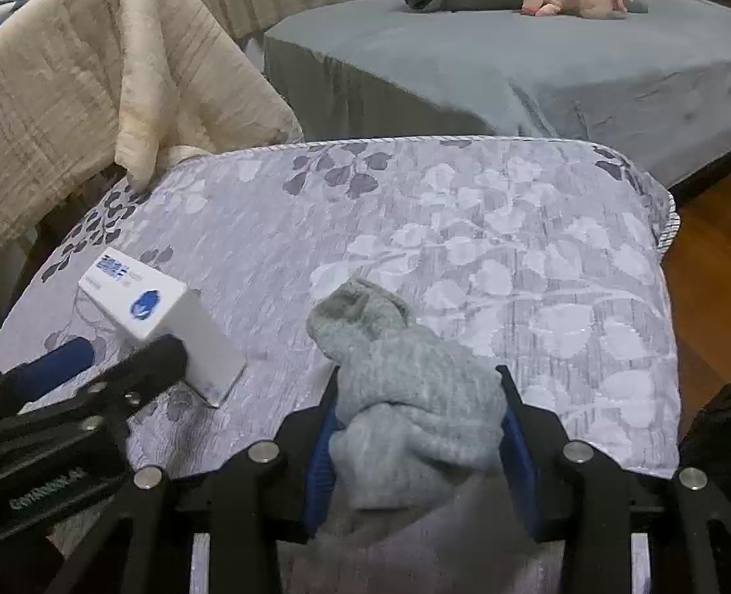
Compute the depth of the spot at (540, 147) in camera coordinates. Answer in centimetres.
About 24.4 cm
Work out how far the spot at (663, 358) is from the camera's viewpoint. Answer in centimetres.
About 13.0 cm
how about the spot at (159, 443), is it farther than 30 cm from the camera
No
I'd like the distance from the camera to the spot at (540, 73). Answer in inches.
About 18.1 in
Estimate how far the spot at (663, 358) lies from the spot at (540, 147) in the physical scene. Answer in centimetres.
About 17.5 cm
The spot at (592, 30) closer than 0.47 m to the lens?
No
